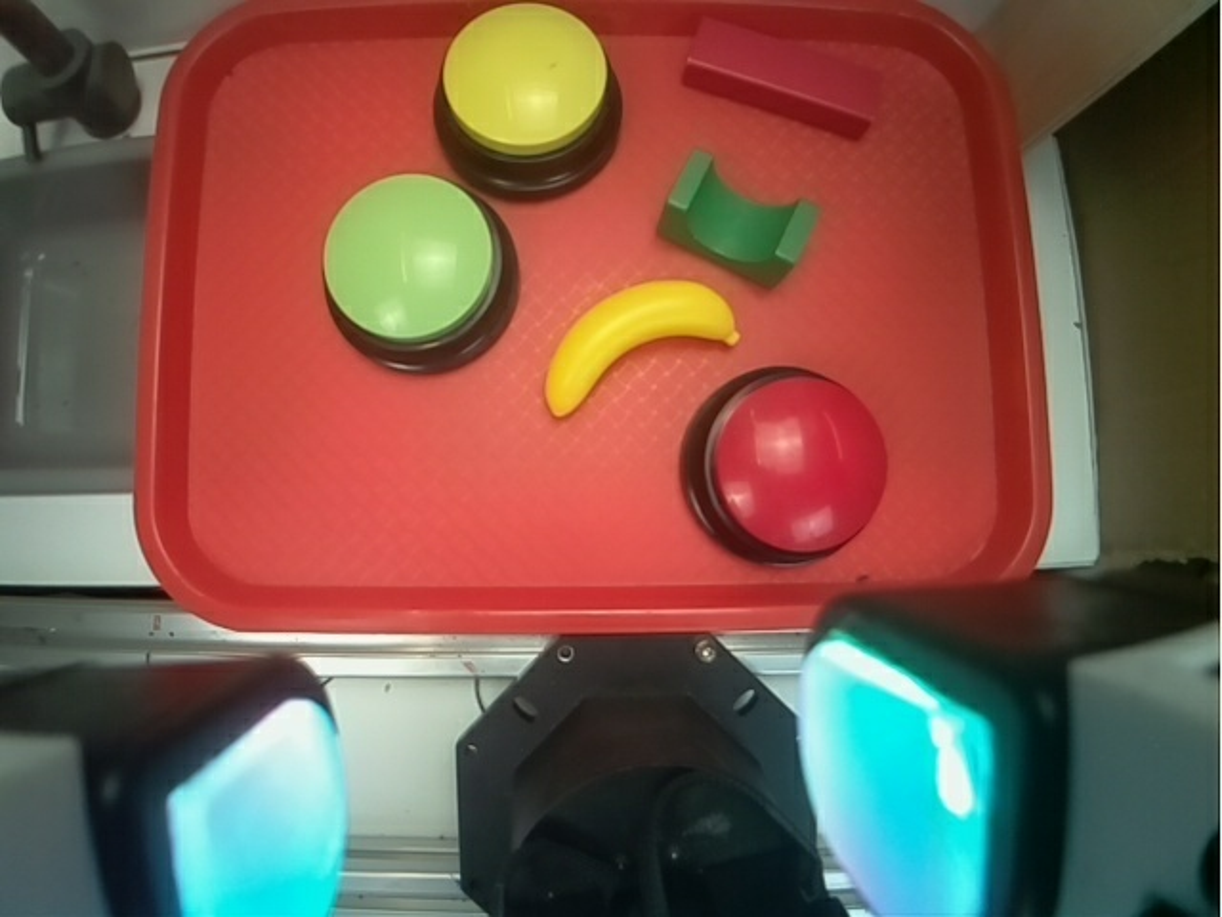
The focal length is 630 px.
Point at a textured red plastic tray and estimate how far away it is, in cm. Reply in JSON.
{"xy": [249, 516], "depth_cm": 28.0}
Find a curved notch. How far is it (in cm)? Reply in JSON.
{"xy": [739, 214], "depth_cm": 28.1}
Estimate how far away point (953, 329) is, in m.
0.294
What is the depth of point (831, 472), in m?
0.250
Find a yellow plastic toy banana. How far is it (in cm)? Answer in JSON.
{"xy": [631, 339], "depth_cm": 27.1}
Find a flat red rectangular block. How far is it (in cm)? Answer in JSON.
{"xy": [783, 77], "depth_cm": 28.5}
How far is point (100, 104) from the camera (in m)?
0.276
